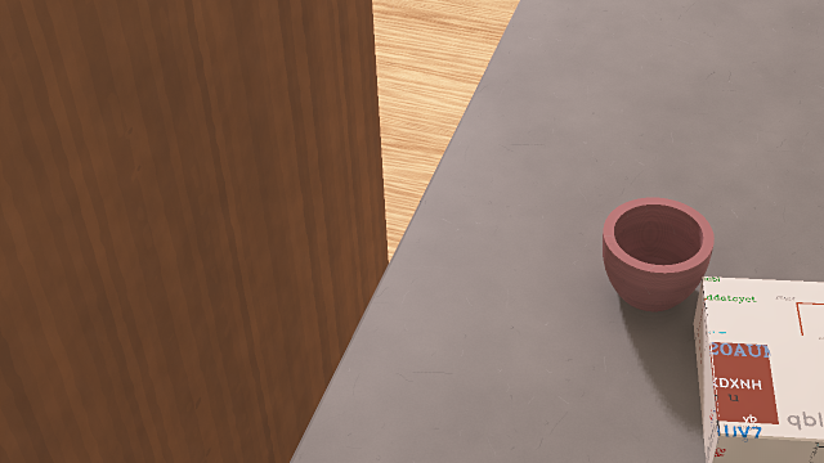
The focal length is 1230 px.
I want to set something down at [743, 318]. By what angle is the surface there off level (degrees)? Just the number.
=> 0
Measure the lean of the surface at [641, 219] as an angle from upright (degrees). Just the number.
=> 4
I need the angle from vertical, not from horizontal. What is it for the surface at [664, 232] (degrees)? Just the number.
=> 10
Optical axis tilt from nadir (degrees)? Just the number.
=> 46
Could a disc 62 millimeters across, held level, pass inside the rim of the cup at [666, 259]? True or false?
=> false
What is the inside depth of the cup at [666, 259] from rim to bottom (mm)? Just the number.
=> 29
